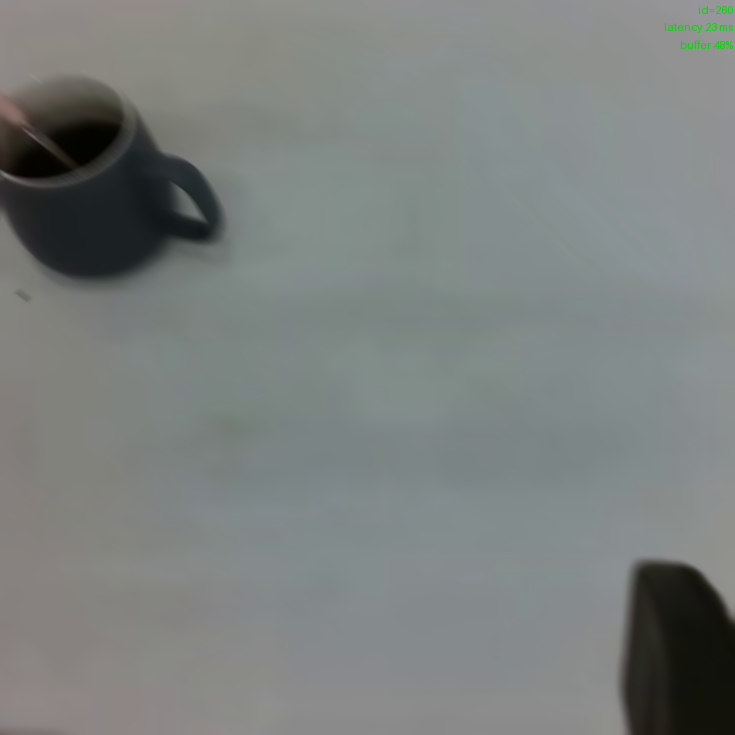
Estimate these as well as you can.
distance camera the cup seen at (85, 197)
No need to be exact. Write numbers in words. Twenty inches.
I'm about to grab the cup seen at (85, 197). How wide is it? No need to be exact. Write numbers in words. Four inches.
